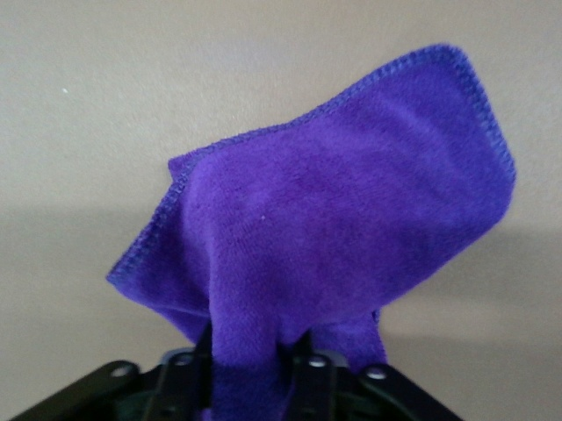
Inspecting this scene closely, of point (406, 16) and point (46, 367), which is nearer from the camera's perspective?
point (406, 16)

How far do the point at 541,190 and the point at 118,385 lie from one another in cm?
18.2

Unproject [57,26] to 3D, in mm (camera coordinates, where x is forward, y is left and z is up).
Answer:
(161, 108, 89)

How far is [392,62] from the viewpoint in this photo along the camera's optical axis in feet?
0.457

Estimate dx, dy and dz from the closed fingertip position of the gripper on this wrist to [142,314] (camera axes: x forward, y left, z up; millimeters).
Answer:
(7, 60, 8)

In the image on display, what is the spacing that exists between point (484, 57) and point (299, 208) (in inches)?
4.16

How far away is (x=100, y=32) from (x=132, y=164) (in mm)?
64

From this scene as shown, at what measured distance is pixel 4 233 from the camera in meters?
0.174

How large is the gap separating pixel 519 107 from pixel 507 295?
3.31 inches

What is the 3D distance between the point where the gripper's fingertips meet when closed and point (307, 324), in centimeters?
4.5

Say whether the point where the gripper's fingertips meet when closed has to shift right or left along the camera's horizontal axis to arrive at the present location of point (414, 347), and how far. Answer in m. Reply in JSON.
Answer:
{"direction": "right", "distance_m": 0.073}

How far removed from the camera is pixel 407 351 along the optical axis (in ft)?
0.528

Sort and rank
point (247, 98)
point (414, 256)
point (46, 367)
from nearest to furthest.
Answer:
1. point (414, 256)
2. point (247, 98)
3. point (46, 367)

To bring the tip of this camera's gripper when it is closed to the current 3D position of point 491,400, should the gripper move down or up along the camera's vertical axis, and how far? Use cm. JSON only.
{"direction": "down", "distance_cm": 3.0}

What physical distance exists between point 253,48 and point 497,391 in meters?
0.197

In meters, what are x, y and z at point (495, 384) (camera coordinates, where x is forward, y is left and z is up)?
(0.159, -0.100, -0.082)

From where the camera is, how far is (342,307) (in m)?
0.132

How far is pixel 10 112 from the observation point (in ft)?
0.551

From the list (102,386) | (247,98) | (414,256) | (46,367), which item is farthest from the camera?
(46,367)

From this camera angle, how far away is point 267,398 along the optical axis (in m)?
0.113

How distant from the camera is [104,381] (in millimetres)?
104

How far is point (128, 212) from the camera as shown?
16.7 cm

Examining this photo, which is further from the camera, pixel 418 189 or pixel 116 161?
pixel 116 161

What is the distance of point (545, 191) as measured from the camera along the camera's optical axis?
149 millimetres

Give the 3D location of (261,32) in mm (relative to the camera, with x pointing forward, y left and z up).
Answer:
(153, 10, 81)

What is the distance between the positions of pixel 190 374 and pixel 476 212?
0.124 metres

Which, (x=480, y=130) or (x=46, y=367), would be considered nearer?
(x=480, y=130)
